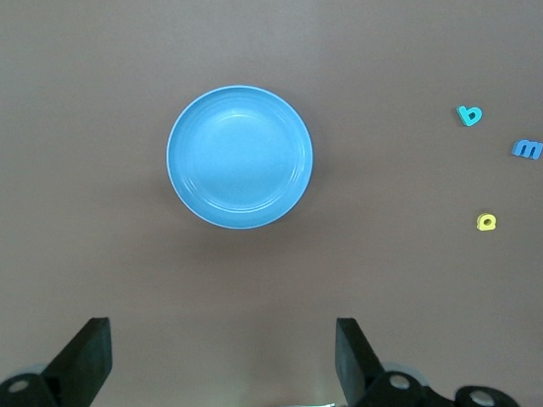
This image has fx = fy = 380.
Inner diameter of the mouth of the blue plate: 0.185 m
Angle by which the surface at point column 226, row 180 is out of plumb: 88 degrees
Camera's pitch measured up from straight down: 17 degrees
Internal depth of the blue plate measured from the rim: 0.019 m
